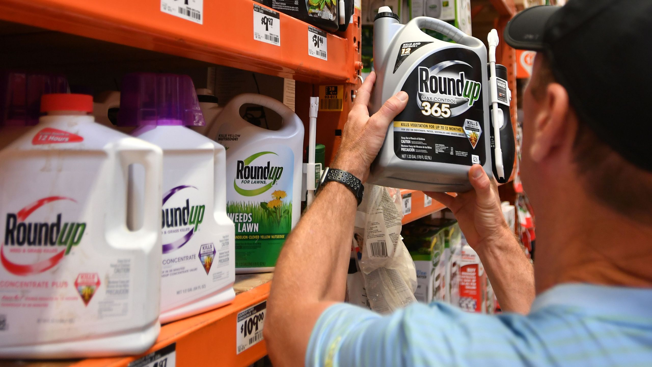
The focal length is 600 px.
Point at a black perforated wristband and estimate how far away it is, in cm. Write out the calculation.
Position in the image: (345, 181)
Edges: (325, 171), (363, 192)
Apparent size = sqrt((363 - 325)**2 + (192 - 171)**2) = 43 px
True size ~ 6.6 cm
Depth = focal length * true size / apparent size = 600 * 6.6 / 43 = 92.1 cm
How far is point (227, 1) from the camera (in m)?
0.743
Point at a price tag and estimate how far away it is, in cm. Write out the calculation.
Position in the image: (249, 326)
Edges: (238, 353), (262, 301)
Apparent size = sqrt((262 - 238)**2 + (353 - 301)**2) = 57 px
True size ~ 7.8 cm
Depth = focal length * true size / apparent size = 600 * 7.8 / 57 = 82.1 cm
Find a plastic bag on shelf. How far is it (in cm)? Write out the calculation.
Position in the image: (384, 250)
Edges: (375, 186), (392, 310)
Apparent size = sqrt((392 - 375)**2 + (310 - 186)**2) = 125 px
True size ~ 23.4 cm
Depth = focal length * true size / apparent size = 600 * 23.4 / 125 = 112.3 cm
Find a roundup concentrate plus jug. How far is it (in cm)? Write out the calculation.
Position in the image: (184, 194)
Edges: (160, 74), (207, 309)
Apparent size = sqrt((207 - 160)**2 + (309 - 74)**2) = 240 px
True size ~ 30.1 cm
Depth = focal length * true size / apparent size = 600 * 30.1 / 240 = 75.2 cm
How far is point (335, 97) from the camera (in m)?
1.076
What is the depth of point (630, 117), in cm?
60.4
